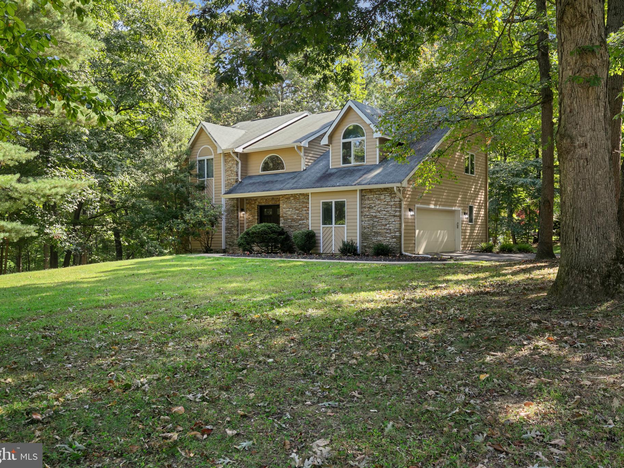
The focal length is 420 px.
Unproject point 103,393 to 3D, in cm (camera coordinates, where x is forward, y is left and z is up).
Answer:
(385, 189, -144)

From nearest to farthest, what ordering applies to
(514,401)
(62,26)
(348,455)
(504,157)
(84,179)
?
(348,455) → (514,401) → (62,26) → (84,179) → (504,157)

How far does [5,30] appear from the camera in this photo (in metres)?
4.33

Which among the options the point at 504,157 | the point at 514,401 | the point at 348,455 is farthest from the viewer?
the point at 504,157

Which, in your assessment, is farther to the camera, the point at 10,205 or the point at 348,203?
the point at 348,203

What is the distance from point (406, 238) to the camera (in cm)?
1673

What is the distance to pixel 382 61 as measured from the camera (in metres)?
9.27

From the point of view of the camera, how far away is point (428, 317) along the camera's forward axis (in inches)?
237

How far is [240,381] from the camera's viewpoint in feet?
13.4

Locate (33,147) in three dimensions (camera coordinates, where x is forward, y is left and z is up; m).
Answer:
(18.49, 12.07, 3.75)

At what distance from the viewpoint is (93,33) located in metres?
19.7

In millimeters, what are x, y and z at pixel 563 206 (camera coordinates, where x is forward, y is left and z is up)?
(5736, -3446, 371)

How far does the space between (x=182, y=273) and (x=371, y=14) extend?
8249mm

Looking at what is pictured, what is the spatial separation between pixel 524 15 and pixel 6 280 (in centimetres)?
1700

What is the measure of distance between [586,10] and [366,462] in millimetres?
5982

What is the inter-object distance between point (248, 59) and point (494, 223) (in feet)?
75.3

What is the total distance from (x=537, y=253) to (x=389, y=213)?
18.3 feet

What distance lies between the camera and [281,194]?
19411 mm

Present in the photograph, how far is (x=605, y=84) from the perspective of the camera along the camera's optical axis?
17.7 ft

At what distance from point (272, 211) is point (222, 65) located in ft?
48.5

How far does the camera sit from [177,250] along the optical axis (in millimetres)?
23069

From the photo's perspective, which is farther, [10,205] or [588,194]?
[10,205]

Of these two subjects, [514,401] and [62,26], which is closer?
[514,401]
